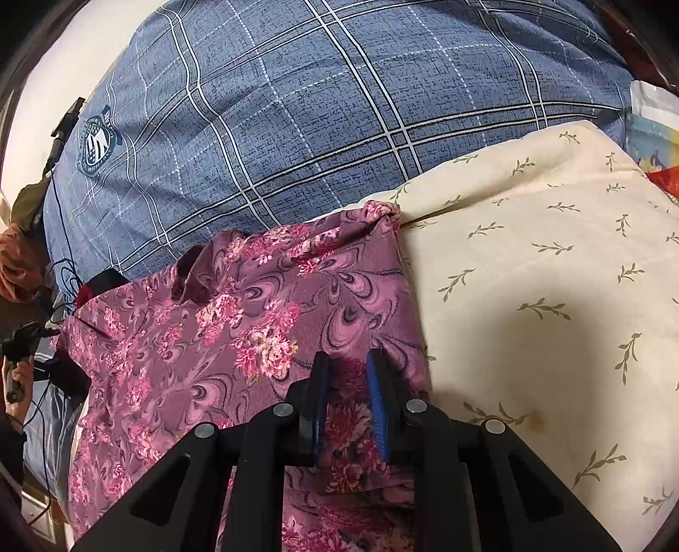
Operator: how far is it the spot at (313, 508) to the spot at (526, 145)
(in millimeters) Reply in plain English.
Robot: A string stretched from the spot at (313, 508) to the spot at (526, 145) would measure 295 millimeters.
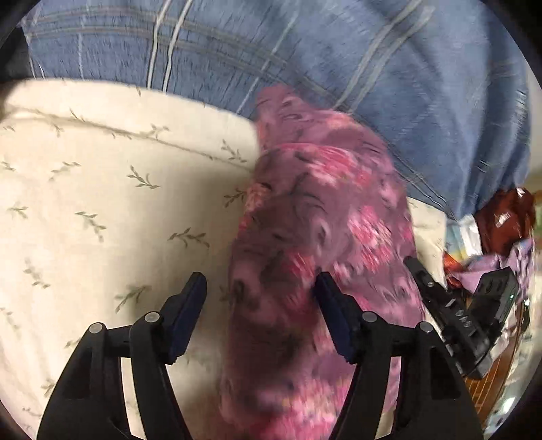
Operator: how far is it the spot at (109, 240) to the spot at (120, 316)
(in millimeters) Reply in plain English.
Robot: A string stretched from the spot at (109, 240) to the spot at (120, 316) would measure 51 millimeters.
